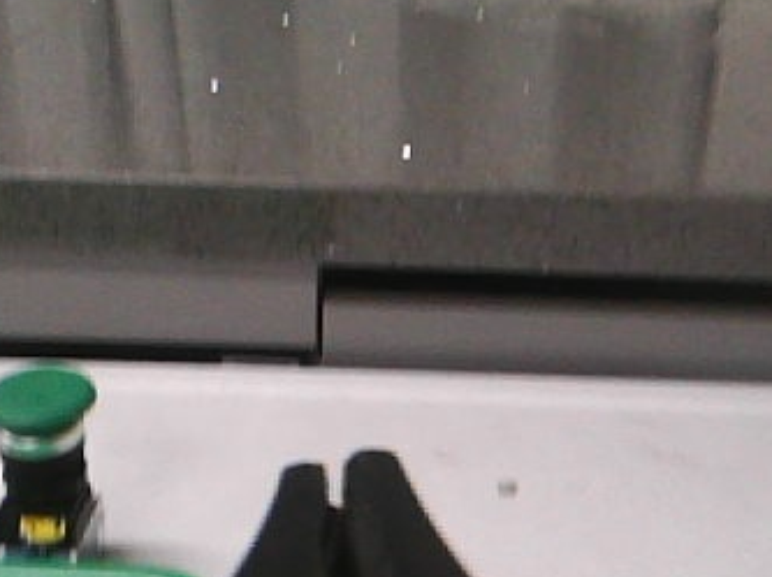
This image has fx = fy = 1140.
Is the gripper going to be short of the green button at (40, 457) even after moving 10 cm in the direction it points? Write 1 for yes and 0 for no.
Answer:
1
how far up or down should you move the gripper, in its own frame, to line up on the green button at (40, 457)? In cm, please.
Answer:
down by 13.2
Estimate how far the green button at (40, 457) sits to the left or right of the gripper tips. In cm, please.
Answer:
left by 10.1
